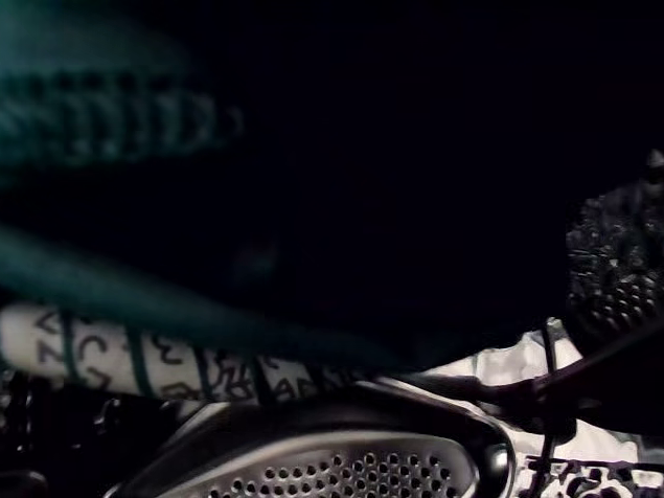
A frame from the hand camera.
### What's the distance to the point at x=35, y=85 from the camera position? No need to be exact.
4 centimetres

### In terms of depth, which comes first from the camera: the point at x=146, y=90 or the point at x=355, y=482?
the point at x=146, y=90

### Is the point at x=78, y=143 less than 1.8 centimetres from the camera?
no

